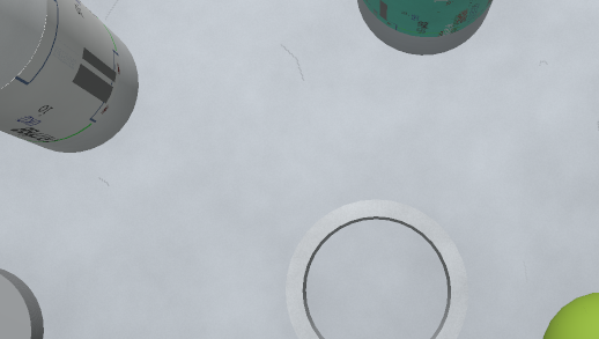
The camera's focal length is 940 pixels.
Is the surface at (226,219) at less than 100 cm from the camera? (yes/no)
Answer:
Yes.
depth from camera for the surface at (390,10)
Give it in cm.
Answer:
45.5 cm.
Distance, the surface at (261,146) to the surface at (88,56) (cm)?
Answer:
12.0 cm.
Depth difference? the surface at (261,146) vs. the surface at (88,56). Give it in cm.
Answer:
8.2 cm.
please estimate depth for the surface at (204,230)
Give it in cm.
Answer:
52.0 cm.
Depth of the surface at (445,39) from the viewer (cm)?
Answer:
49.2 cm.
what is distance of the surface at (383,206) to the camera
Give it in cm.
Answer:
49.0 cm.
